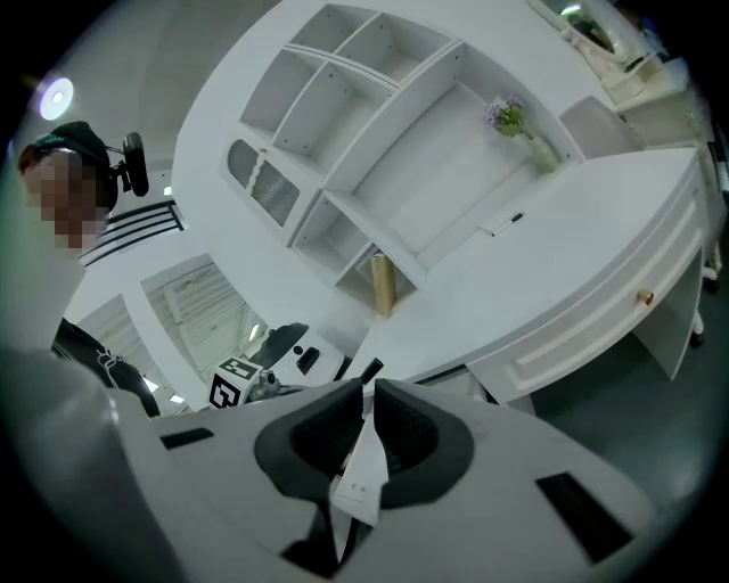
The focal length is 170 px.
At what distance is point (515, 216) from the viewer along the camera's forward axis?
1.300ft

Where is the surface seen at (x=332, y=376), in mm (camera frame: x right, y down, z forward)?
(-198, 476, 909)

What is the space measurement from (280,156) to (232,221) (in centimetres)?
101.1

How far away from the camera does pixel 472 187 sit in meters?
0.578

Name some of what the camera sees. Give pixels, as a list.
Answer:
- far-corner flowers [501,115]

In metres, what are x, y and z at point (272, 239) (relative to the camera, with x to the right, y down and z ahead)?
(-0.661, -0.374, 1.089)

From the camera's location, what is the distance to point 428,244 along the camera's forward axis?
0.751m

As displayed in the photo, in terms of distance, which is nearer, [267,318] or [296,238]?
[296,238]

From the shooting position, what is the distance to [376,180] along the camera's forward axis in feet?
2.293

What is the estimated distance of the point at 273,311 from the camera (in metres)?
1.446

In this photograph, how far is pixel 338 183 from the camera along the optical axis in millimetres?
599

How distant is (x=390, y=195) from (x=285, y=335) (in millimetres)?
900

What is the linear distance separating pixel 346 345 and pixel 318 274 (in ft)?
2.378

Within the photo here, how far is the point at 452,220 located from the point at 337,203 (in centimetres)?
48.8

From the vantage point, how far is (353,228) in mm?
831

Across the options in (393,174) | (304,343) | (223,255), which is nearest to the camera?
(393,174)

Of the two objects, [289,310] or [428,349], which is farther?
[289,310]

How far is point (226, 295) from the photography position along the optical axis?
8.723ft
